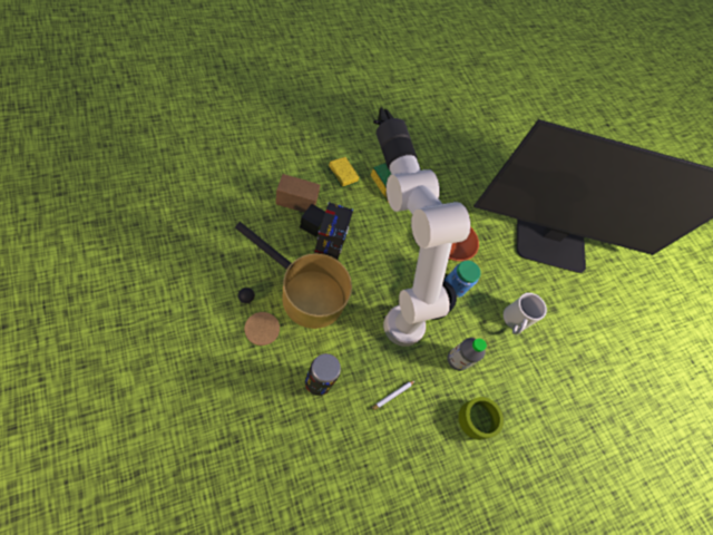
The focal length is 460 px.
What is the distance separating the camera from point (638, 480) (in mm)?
1160

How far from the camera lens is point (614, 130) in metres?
1.751

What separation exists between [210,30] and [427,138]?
85.5cm

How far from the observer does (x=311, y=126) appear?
1.473 m

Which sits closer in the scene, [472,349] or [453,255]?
[472,349]

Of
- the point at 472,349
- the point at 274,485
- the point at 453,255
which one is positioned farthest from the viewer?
the point at 453,255

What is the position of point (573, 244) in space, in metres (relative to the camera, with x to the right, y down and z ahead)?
(0.669, -0.071, 1.449)

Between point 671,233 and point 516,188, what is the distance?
0.455 m

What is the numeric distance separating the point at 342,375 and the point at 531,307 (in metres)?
0.562

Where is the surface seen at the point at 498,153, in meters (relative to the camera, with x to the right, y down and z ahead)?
(0.482, -0.389, 1.582)

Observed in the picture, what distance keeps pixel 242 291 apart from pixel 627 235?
3.589 ft

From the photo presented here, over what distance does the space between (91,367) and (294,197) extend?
2.149 feet

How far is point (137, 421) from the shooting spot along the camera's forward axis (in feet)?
3.235

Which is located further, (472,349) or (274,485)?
(472,349)

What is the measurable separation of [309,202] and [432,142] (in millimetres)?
533

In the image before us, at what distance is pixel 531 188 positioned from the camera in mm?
1248

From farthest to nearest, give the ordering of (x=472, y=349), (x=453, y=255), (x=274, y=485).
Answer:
(x=453, y=255)
(x=472, y=349)
(x=274, y=485)

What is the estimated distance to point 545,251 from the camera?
1.416 m

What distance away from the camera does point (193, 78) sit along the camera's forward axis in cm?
146.8

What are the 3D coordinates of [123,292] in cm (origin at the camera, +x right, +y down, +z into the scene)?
(-58.2, 6.2, 110.8)

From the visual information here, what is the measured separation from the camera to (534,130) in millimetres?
1081

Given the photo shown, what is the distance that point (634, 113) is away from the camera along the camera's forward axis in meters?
1.823
